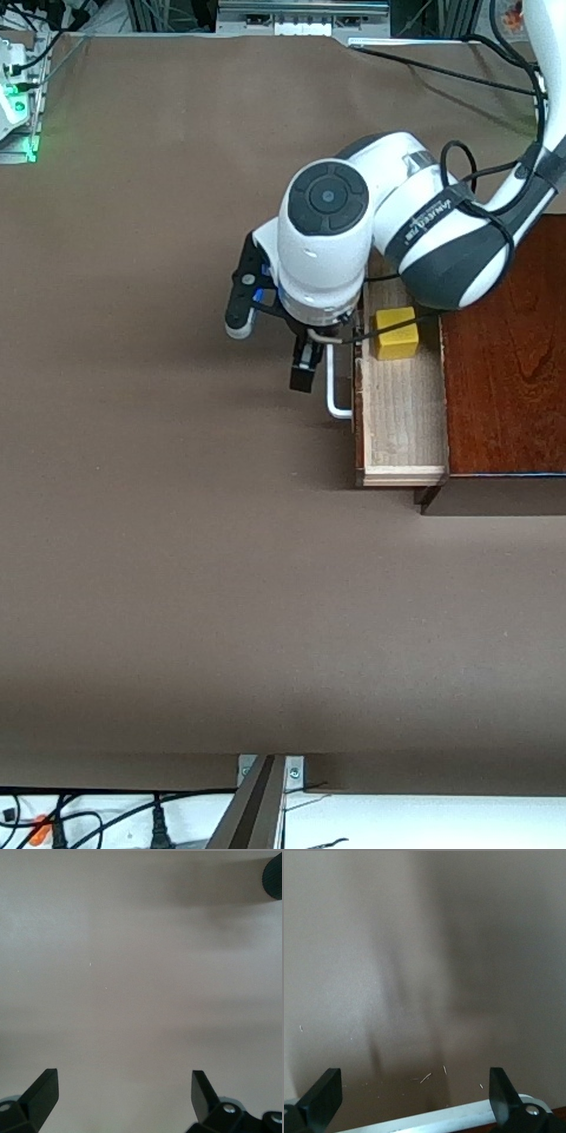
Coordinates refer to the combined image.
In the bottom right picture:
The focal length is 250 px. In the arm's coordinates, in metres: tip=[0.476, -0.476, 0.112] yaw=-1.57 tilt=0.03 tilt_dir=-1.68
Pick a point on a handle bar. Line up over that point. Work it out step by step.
Handle bar: at (436, 1119)
Spot straight below the gripper: (419, 1024)
Offset right in the picture ≈ 0.012 m
Offset up in the picture ≈ -0.016 m
Picture right, in the arm's axes = (cos(yaw), sin(yaw)) = (cos(-1.57), sin(-1.57)) = (0.001, -1.000)
Picture up, in the arm's axes = (-sin(yaw), cos(yaw)) = (1.000, 0.001)
Move = offset right × picture right + offset up × picture up = 0.012 × (0.001, -1.000) + (-0.016) × (1.000, 0.001) = (-0.016, -0.012) m
New position = tip + move = (0.476, -0.476) + (-0.016, -0.012) = (0.460, -0.488) m
Distance to move = √((-0.016)² + (-0.012)²) = 0.02000 m
Lined up already (within 0.02 m)? 0.02000 ≥ 0.02, so no
